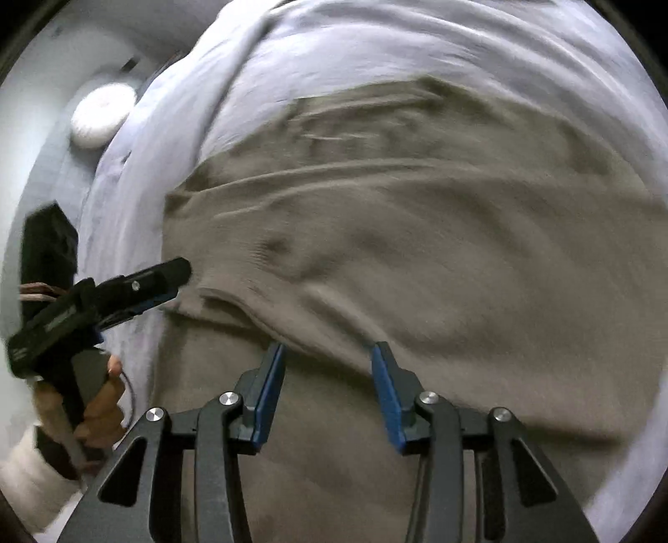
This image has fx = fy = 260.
the depth at the spot at pixel <261, 459>? Roughly is fine. -> Approximately 153mm
I need to know which of the spot at pixel <263, 425> and the spot at pixel <400, 279> is farther from the camera. -> The spot at pixel <400, 279>
How far off is the spot at pixel <263, 425> from the spot at pixel <330, 290>? Roughly is fine. -> Approximately 90mm
Can you estimate how far the spot at pixel <329, 125> is from the spot at pixel <285, 134>? Roughly is fine. -> Approximately 44mm
How far would I have to move to get from the spot at pixel <215, 312> to the spot at pixel <400, 279> in a straight line? Roughly is fine. -> Approximately 147mm
